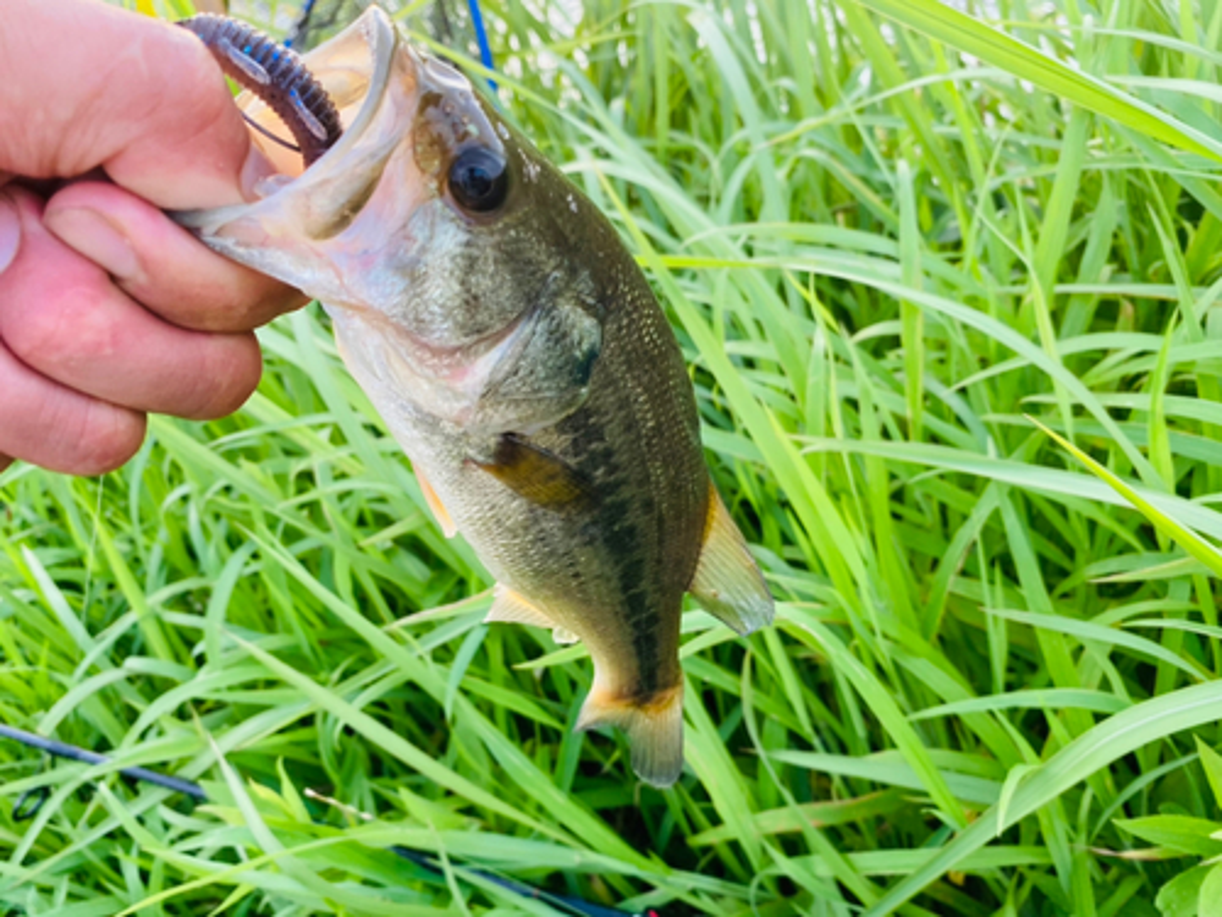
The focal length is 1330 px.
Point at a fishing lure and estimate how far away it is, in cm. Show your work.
Pixel: (272, 81)
Edges: (201, 13), (333, 143)
Size in the image = √((333 − 201)² + (143 − 13)²) = 185 px
Real size ≈ 3.6 cm
Distance from the camera = focal length × real size ÷ size in the image = 1330 × 3.6 ÷ 185 = 25.9 cm
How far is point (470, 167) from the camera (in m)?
0.29
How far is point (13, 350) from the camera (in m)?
0.29
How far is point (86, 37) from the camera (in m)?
0.26
